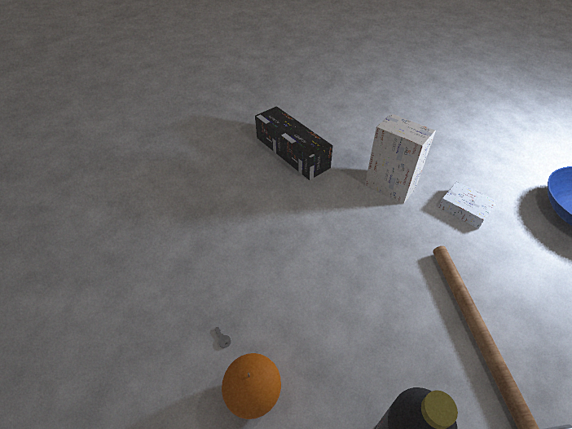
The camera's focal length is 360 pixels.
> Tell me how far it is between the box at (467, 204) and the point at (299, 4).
~129.6 cm
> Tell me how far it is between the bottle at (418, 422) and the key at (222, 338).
~32.4 cm
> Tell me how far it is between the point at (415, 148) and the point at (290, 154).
~28.9 cm
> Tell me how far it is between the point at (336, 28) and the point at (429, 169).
~86.0 cm
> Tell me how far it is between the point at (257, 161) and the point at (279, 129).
~9.4 cm
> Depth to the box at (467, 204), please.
~72.3 cm
